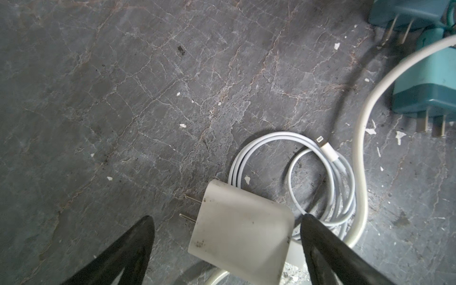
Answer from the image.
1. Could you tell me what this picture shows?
Two dark gripper fingers are around a pale block with metal prongs, above a cracked grey surface with white cables and teal plugs on it.
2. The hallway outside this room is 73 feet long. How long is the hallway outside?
73 feet
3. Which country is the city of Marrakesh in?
Marrakesh is in Morocco.
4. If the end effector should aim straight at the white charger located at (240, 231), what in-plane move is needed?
Right by 0.9 centimetres, down by 1.3 centimetres.
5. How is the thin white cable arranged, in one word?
Coiled
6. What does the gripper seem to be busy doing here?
Gripping a pale plug-in block
